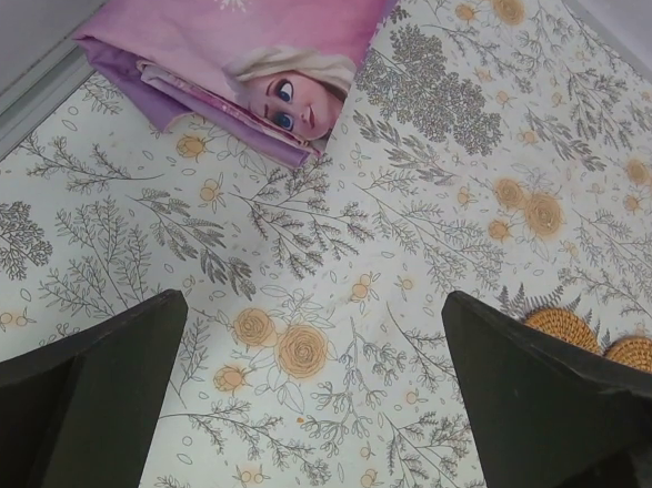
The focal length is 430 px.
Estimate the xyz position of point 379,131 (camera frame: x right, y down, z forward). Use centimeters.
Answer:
(4.6, -9.7, 37.3)

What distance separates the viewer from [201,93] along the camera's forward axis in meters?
0.306

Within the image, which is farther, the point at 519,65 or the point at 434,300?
the point at 519,65

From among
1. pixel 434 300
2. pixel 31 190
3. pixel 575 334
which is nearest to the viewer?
pixel 31 190

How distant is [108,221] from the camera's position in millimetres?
296

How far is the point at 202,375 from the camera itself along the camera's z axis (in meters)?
0.296

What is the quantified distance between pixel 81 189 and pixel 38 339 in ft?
0.338

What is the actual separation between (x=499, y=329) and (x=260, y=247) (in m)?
0.236

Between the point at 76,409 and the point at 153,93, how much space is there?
0.276 m

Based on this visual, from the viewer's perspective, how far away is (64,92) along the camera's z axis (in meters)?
0.304

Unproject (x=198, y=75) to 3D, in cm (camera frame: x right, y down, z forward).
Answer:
(-8.9, -11.7, 29.9)

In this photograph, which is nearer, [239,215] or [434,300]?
[239,215]

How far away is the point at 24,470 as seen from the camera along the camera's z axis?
0.071 metres

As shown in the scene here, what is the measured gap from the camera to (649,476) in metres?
0.061

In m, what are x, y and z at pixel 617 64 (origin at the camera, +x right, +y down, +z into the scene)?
(0.323, -0.199, 0.477)

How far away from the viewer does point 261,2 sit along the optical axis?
32.6cm

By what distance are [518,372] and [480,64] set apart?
397 mm

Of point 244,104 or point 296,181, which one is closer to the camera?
point 244,104

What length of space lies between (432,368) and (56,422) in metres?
0.309

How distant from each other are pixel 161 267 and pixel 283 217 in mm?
96

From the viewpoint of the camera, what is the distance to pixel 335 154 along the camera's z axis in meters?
0.357

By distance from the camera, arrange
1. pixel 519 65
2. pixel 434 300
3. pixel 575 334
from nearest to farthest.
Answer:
1. pixel 434 300
2. pixel 575 334
3. pixel 519 65

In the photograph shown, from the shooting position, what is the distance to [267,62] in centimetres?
32.6
